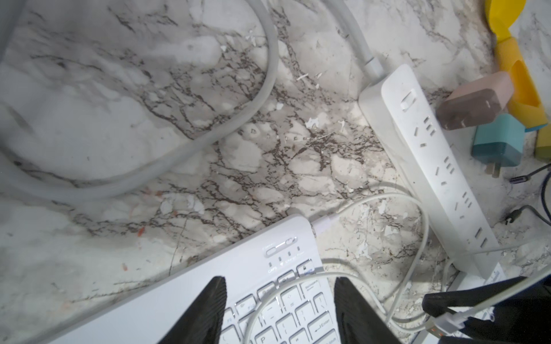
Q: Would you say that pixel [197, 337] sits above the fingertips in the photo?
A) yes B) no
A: B
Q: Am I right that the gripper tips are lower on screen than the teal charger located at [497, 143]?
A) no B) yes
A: B
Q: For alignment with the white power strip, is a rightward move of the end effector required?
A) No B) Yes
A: B
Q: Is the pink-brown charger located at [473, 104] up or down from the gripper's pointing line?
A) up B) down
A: A
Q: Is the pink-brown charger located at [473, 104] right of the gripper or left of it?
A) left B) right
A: B
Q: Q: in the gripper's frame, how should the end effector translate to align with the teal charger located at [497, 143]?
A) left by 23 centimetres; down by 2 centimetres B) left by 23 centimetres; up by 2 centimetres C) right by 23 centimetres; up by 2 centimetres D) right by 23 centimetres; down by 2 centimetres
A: C
